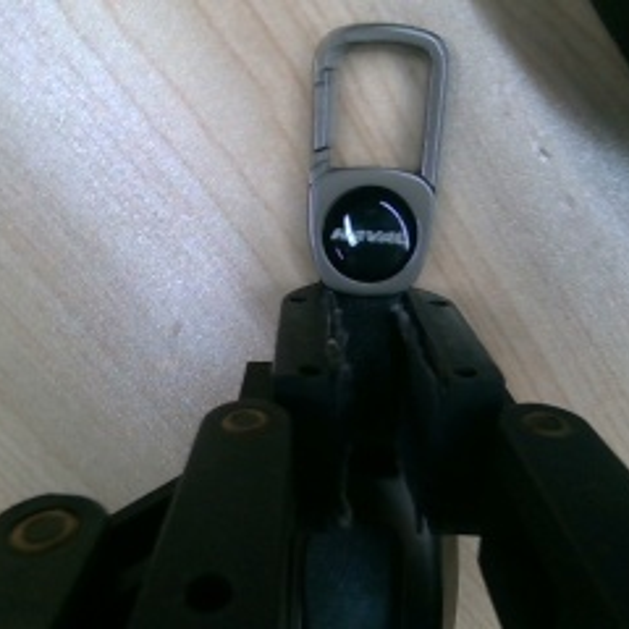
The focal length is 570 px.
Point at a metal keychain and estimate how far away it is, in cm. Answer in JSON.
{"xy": [373, 203], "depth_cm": 8.1}
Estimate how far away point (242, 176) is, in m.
0.099
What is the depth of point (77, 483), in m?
0.117
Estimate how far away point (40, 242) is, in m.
0.103
